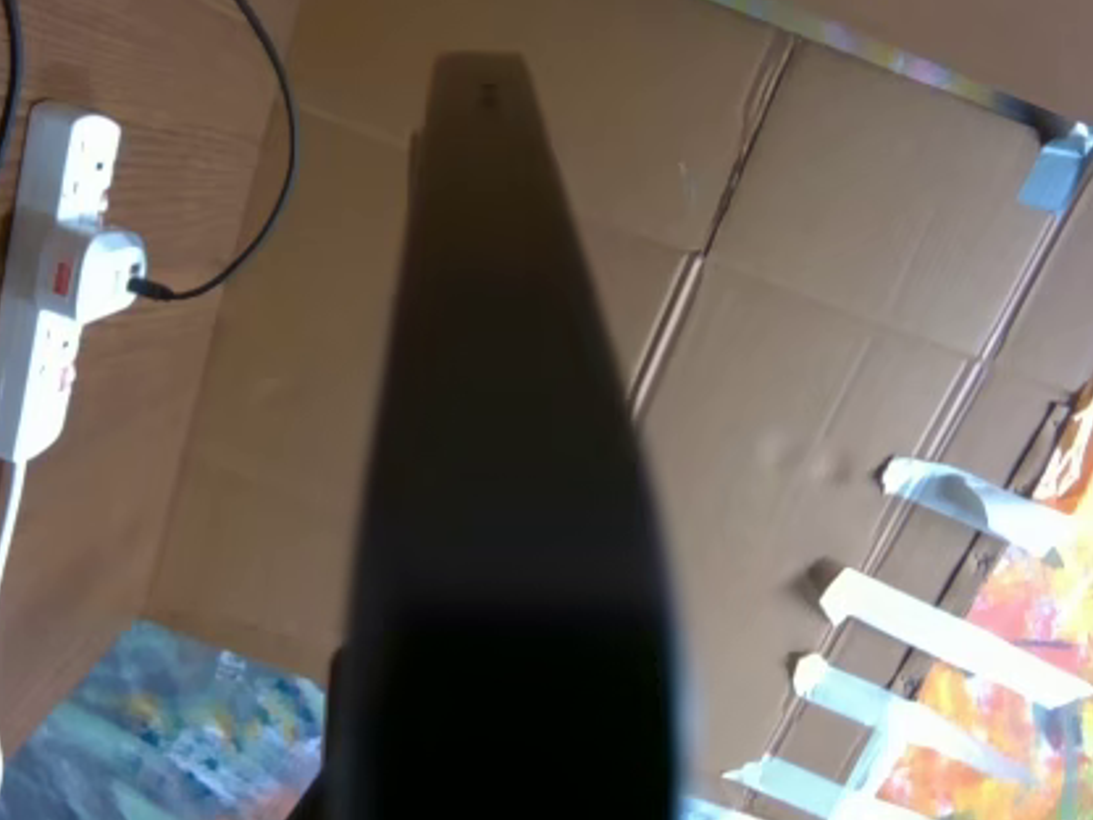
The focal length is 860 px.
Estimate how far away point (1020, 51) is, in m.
0.664
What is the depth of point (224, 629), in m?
0.991
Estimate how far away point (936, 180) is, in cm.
81.5
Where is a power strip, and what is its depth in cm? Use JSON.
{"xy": [74, 258], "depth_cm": 44.7}
